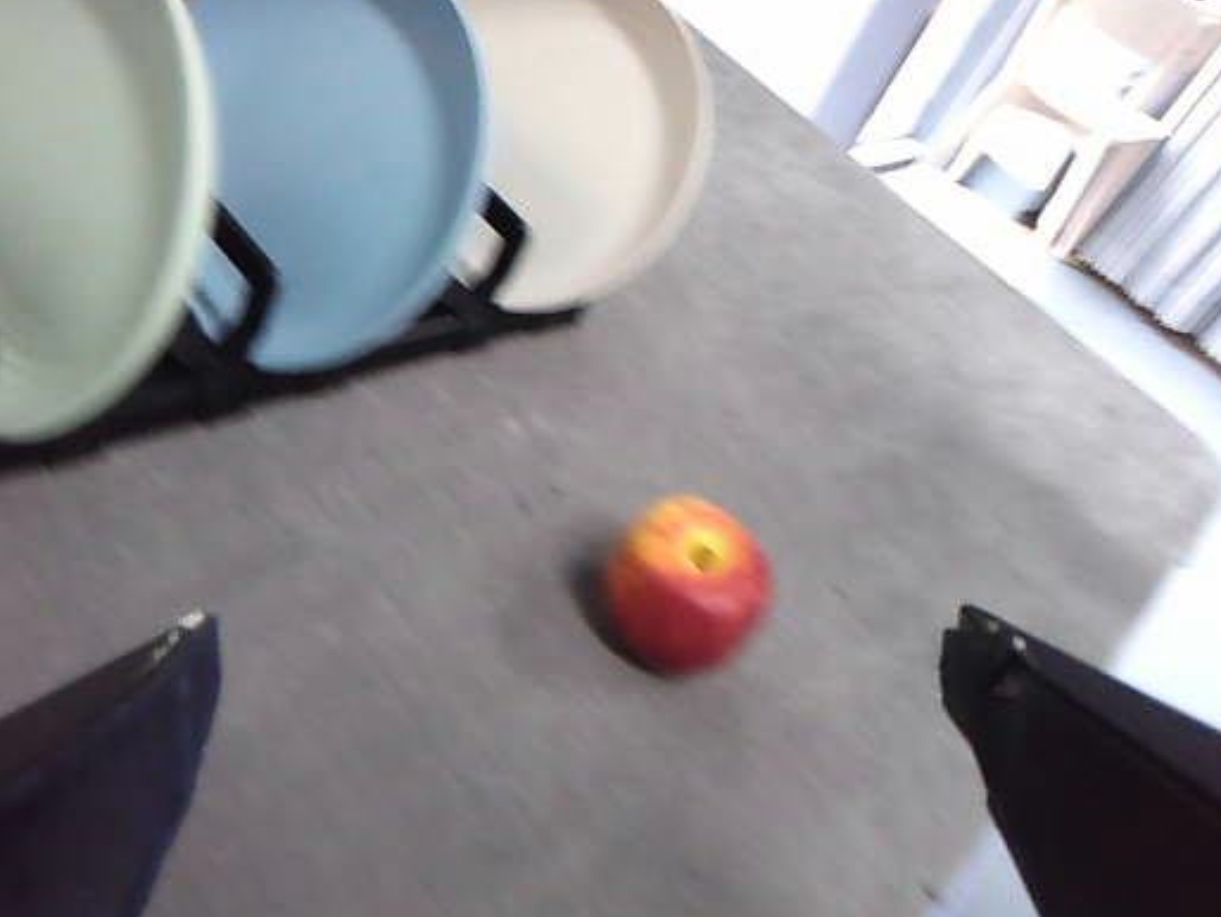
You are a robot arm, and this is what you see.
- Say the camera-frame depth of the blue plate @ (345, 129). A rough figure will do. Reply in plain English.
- Looking through the camera, the blue plate @ (345, 129) is about 52 centimetres away.
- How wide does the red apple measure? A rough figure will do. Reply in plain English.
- Side to side, the width of the red apple is about 7 centimetres.
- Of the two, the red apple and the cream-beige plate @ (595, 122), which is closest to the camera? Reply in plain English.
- Of the two, the red apple and the cream-beige plate @ (595, 122), the one nearest the camera is the red apple.
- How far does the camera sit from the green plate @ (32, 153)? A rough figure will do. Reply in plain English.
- The green plate @ (32, 153) has a depth from the camera of 44 centimetres.
